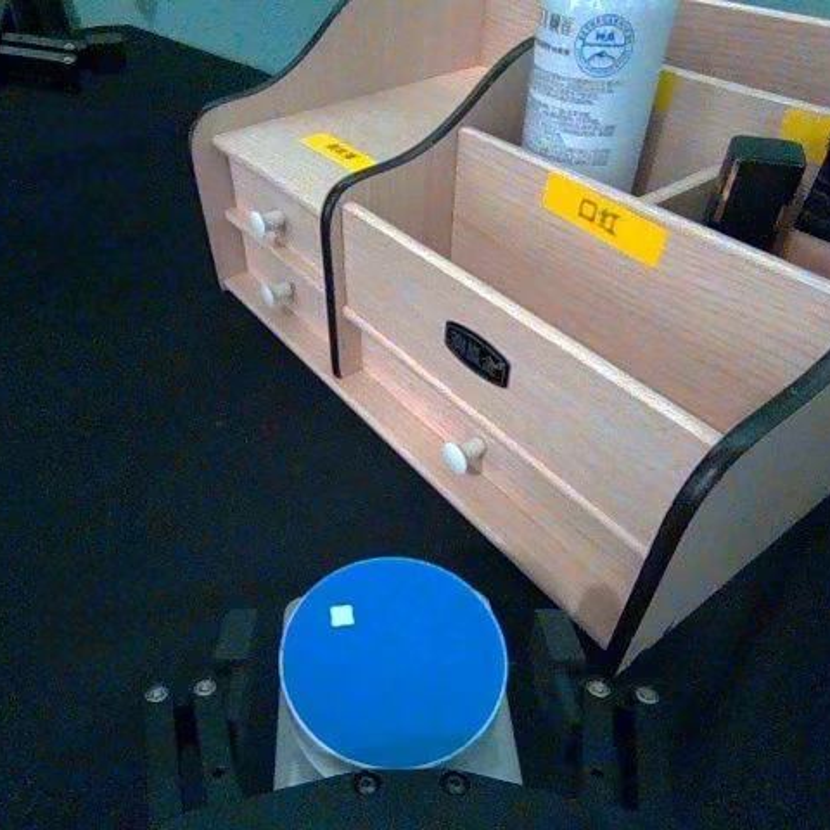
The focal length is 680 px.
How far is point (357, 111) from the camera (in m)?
0.343
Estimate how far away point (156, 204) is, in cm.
46.2
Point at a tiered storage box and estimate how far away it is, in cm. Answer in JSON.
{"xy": [542, 370], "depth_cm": 19.8}
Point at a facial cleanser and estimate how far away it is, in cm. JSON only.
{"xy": [602, 78], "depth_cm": 22.5}
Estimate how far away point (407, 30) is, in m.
0.354
